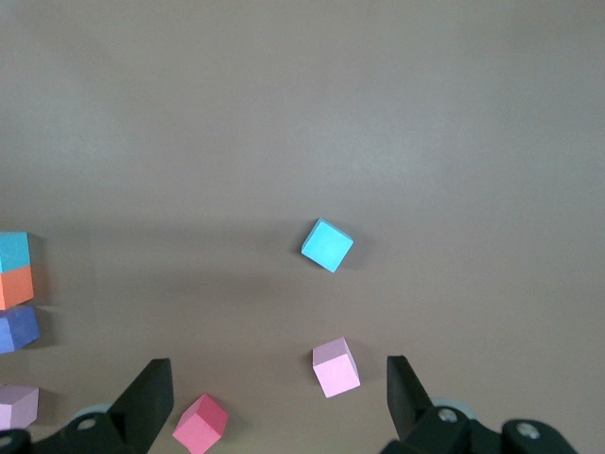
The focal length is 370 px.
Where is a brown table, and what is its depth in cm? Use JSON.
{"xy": [283, 113], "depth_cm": 59.8}
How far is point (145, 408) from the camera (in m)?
0.124
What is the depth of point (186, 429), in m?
0.606
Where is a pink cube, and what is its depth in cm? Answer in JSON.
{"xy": [336, 366], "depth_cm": 58.5}
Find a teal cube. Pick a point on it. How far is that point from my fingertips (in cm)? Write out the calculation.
Where the fingertips would meet: at (280, 361), depth ~ 16.4 cm
Teal cube: at (327, 246), depth ~ 56.7 cm
Forward = object depth - fingertip depth = 56.7 - 16.4 = 40.3 cm
Right of the fingertips ~ 4.6 cm
Down from the fingertips ~ -3.2 cm
Total distance = sqrt(forward**2 + right**2 + down**2) = sqrt(40.3**2 + 4.6**2 + (-3.2)**2) = 40.7 cm
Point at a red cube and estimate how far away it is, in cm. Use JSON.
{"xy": [200, 424], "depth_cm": 60.4}
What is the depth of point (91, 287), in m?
0.637
